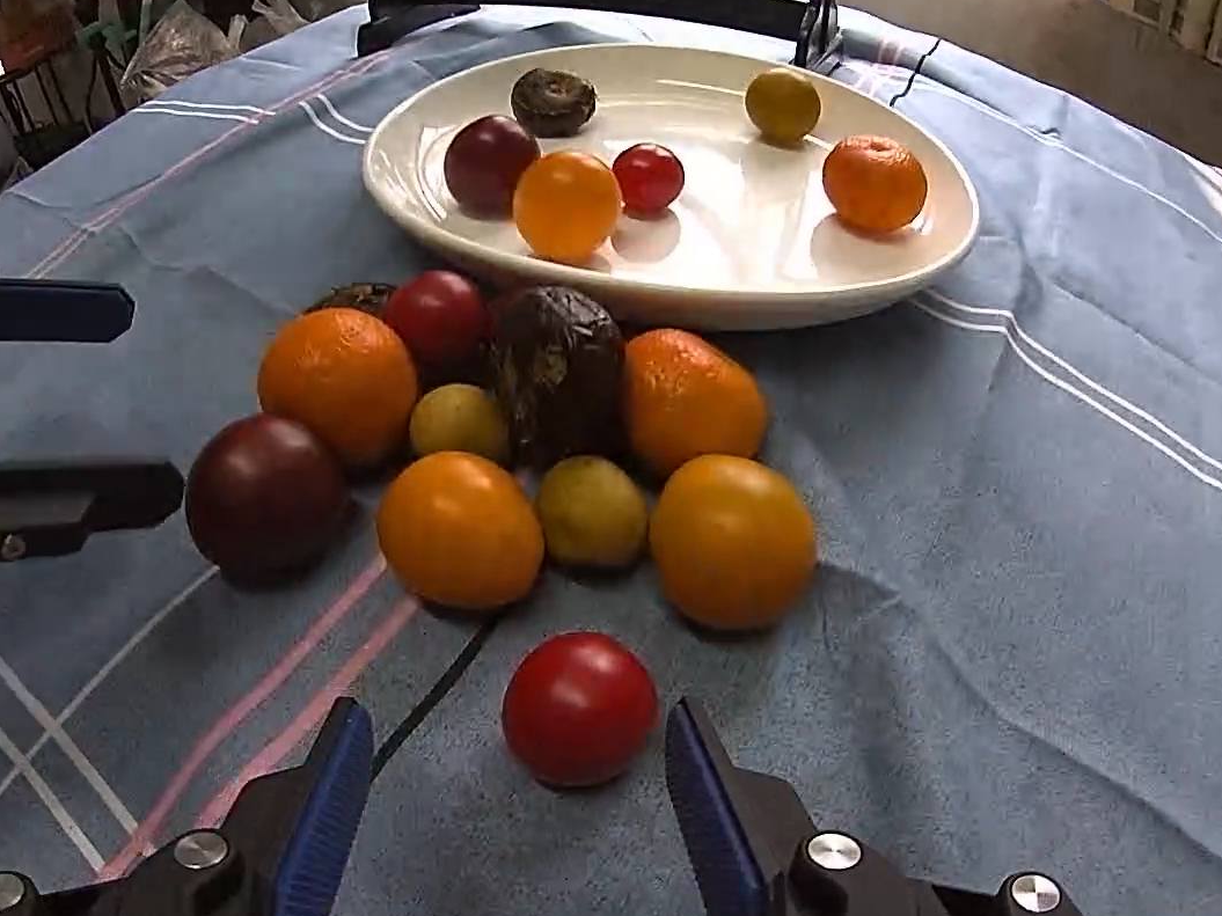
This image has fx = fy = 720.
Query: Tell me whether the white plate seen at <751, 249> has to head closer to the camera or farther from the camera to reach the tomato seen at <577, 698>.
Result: Closer.
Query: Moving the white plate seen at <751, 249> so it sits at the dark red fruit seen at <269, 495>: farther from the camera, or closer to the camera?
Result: Closer.
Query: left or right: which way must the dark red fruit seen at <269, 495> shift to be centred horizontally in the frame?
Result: Right.
